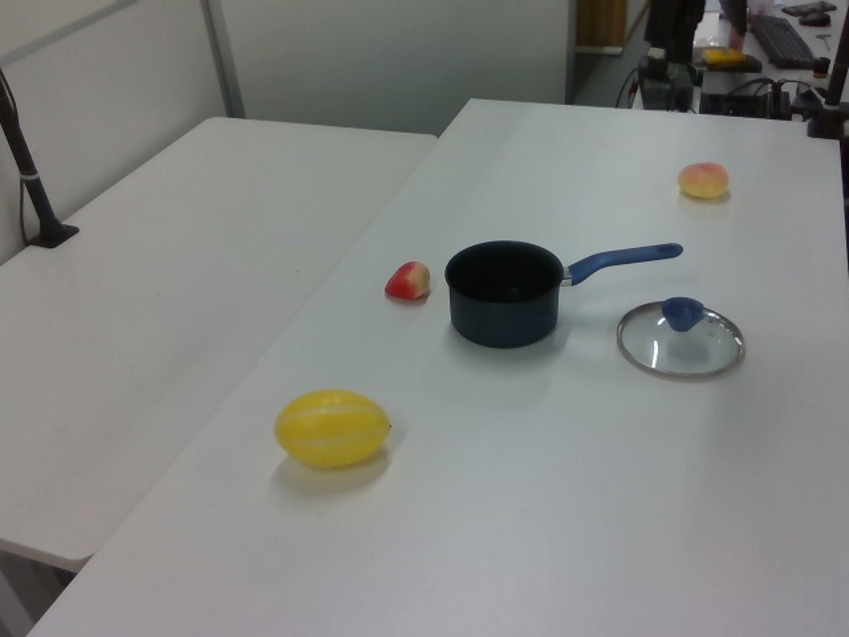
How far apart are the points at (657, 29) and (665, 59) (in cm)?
3.3
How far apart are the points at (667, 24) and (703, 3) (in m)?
0.133
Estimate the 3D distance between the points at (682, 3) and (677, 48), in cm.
10.0
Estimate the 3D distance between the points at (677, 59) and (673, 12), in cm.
13.3
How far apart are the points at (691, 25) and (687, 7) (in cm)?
7.7
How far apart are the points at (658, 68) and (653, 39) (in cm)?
3.9
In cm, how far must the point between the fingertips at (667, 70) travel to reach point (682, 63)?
4.4
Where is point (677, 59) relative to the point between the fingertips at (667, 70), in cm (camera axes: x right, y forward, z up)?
2.1, 3.0, 2.4
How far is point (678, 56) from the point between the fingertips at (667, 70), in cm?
4.4
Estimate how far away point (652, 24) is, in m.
0.886
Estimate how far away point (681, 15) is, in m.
0.899
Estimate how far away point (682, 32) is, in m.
0.982
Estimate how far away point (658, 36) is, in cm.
88.7
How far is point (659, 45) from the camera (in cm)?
89.6
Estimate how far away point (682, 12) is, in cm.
89.9
